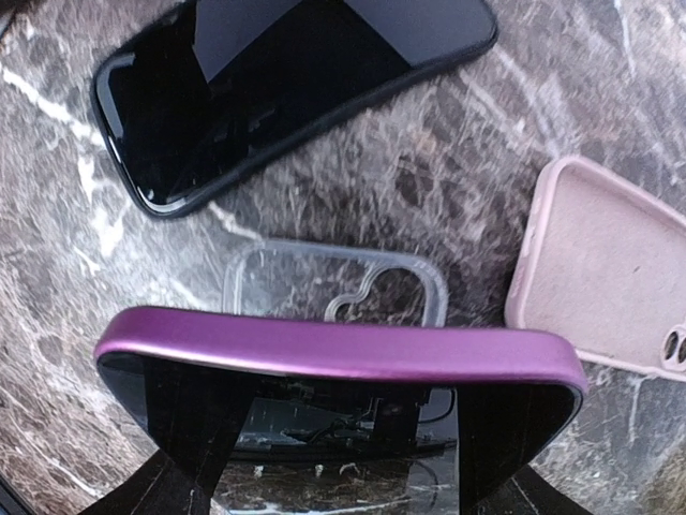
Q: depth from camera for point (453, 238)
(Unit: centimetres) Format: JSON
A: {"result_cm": 13.0}
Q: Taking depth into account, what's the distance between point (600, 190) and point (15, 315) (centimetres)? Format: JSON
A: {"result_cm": 27.4}
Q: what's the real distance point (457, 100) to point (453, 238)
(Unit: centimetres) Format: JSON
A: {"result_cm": 5.3}
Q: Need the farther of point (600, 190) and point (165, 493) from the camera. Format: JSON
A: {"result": "point (600, 190)"}
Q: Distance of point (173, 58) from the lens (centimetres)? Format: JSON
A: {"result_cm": 11.2}
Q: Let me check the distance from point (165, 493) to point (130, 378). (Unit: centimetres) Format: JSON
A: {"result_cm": 3.5}
